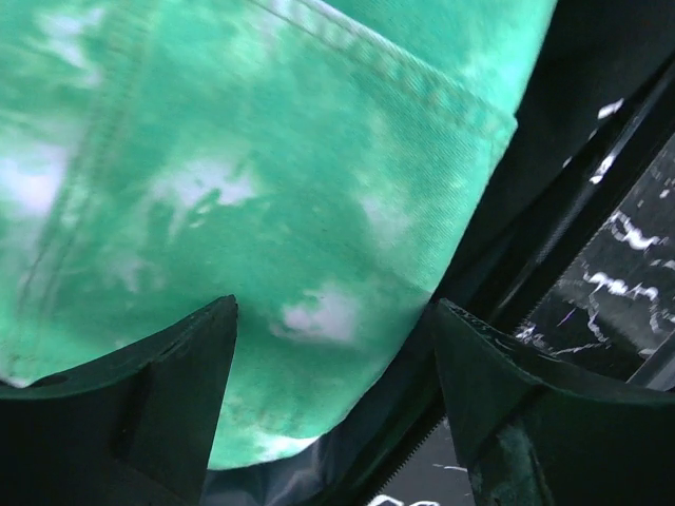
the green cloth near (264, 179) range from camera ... 5 in
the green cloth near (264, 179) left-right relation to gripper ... left
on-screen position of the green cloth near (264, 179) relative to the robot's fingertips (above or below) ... above
